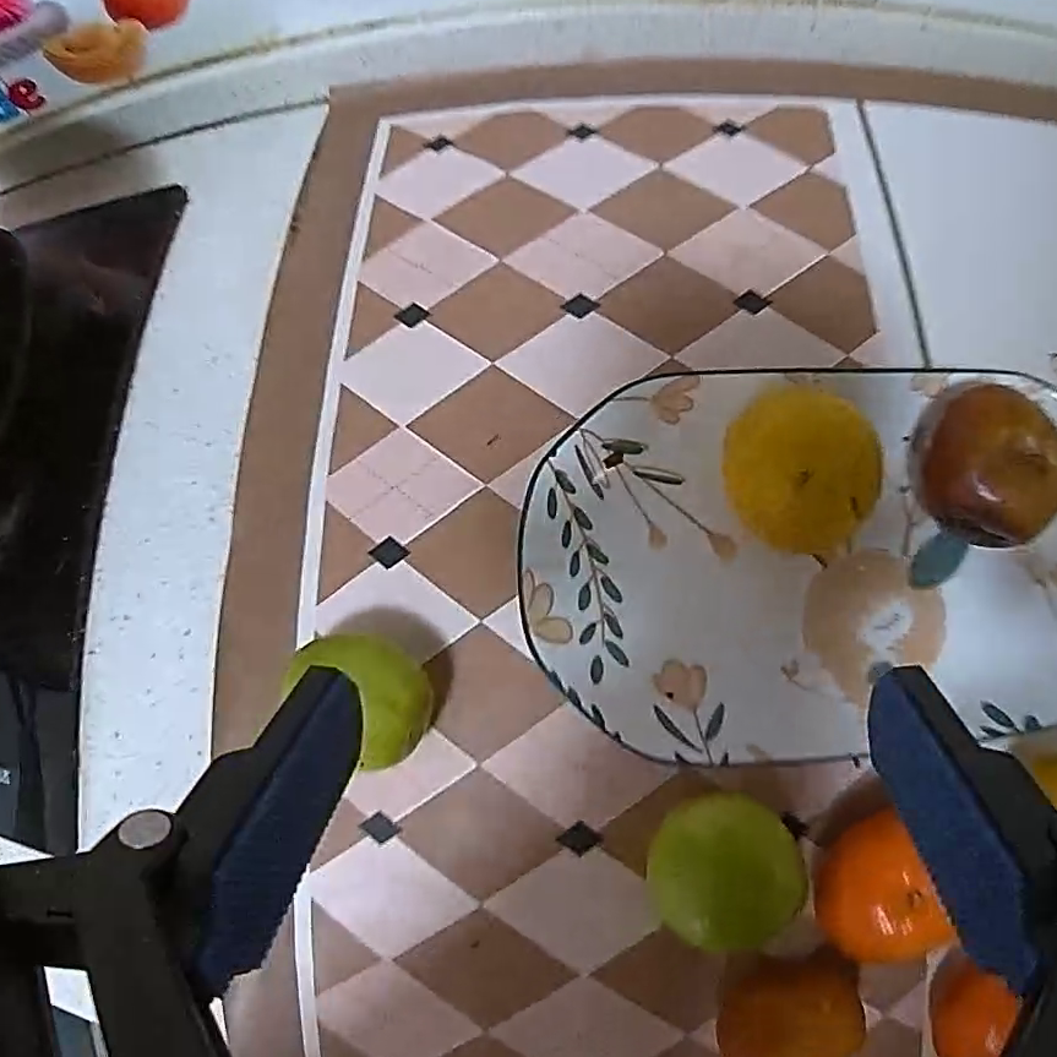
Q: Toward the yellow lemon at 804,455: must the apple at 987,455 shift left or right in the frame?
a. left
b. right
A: a.
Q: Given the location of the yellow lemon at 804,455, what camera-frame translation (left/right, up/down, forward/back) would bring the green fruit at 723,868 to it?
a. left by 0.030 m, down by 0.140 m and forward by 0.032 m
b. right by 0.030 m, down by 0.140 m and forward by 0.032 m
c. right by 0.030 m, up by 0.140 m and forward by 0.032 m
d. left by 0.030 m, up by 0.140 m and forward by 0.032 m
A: c.
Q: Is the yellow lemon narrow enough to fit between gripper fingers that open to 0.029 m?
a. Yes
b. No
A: b.
